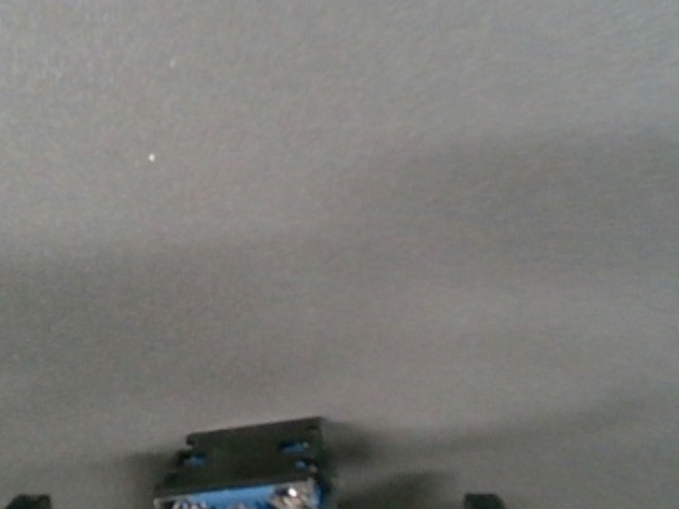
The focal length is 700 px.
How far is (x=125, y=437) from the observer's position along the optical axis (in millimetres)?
165

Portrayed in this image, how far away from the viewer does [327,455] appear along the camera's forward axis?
6.03 inches

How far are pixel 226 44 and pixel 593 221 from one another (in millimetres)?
85

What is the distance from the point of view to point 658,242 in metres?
0.152

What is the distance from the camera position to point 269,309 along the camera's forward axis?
157 mm

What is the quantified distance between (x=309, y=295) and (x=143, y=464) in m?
0.060

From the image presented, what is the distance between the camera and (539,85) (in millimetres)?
146

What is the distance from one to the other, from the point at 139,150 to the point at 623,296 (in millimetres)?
109

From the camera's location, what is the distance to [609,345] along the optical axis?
157 mm

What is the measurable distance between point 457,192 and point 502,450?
0.200ft

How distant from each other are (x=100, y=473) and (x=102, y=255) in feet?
0.182

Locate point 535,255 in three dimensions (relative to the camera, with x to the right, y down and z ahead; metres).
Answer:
(0.042, 0.000, 0.153)

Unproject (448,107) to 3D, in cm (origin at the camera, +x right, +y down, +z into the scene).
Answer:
(2.2, -3.0, 14.7)

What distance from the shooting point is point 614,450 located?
0.531 ft

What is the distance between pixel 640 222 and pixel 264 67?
8.5cm

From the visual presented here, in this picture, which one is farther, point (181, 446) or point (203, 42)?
point (181, 446)

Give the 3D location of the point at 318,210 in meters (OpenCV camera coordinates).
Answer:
(-0.005, -0.010, 0.152)

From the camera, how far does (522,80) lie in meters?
0.145

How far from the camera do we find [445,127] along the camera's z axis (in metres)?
0.148
